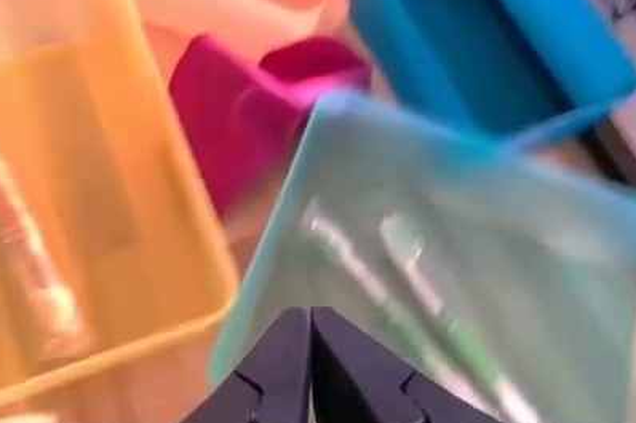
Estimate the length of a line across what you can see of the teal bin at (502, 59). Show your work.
Real size: about 16.5 cm
Edge pixels: (368, 44), (620, 44)
Size in the image = 620 - 368 = 252 px
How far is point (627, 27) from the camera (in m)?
1.579
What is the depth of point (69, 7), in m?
0.350
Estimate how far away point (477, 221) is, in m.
0.350
